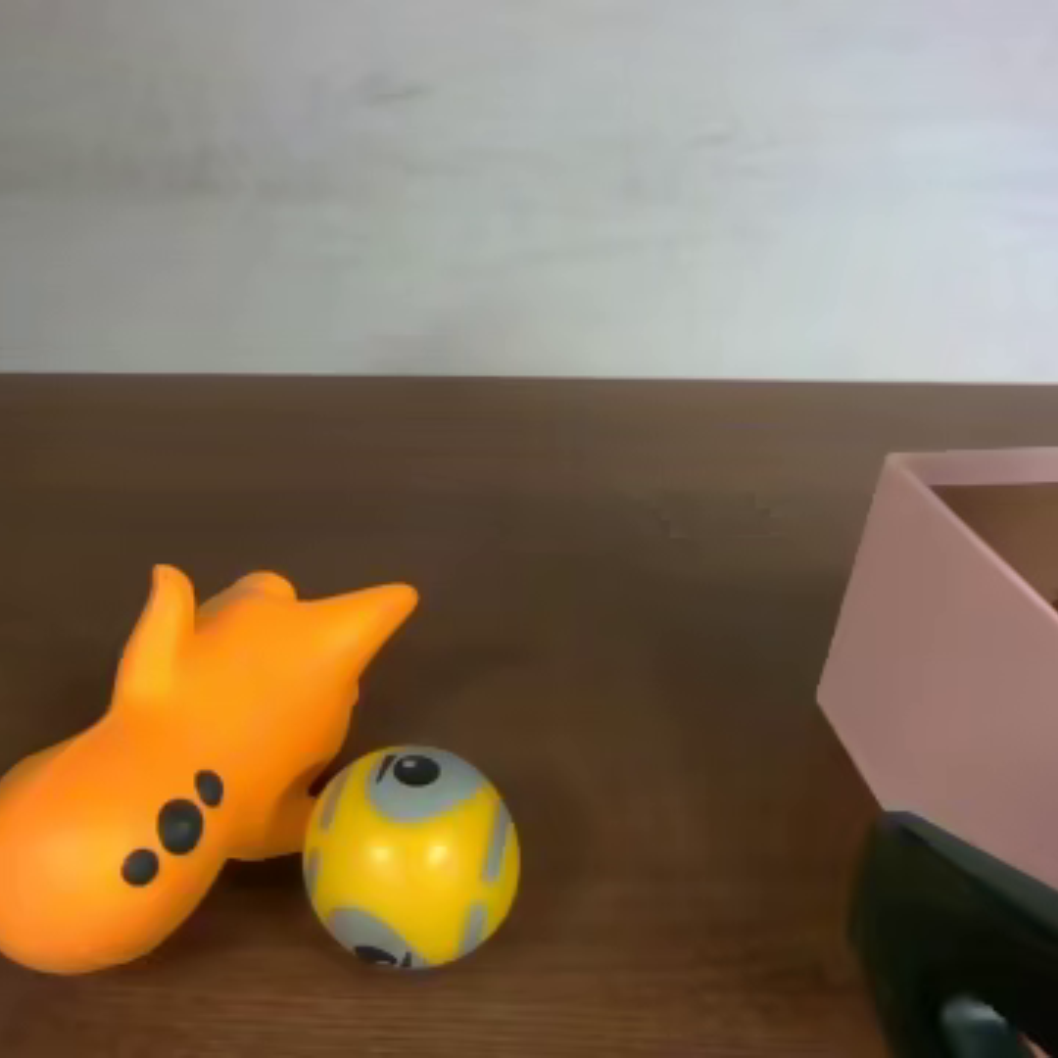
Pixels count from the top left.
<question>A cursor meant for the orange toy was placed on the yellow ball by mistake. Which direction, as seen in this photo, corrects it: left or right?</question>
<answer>left</answer>
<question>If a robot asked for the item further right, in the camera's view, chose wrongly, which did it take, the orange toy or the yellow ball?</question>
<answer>the orange toy</answer>
